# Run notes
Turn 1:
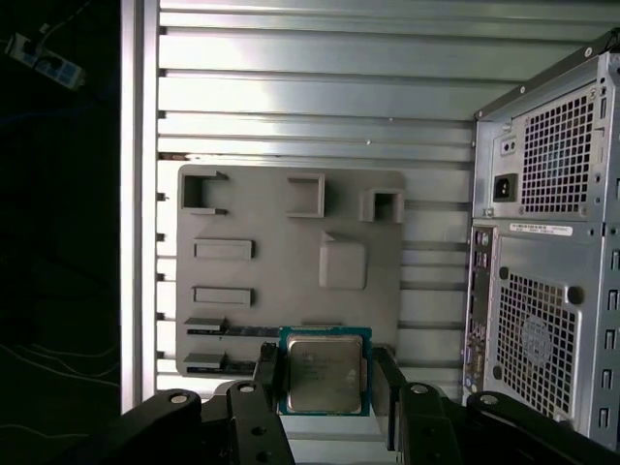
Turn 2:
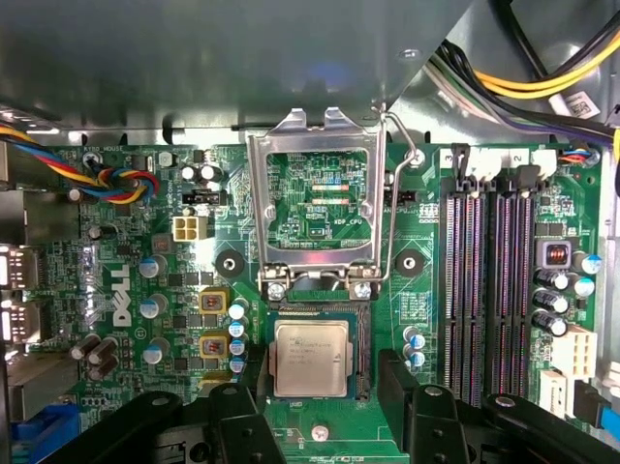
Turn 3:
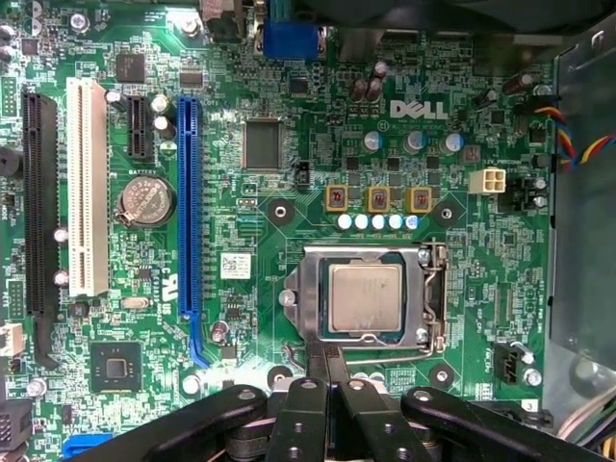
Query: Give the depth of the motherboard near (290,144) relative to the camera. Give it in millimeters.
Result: 168
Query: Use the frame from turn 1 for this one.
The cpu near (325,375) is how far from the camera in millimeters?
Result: 153
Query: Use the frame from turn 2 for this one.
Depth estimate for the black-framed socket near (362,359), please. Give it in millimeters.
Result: 161
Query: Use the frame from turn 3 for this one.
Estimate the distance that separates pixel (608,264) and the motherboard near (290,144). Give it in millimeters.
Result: 143
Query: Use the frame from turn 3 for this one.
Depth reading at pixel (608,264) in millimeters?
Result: 156
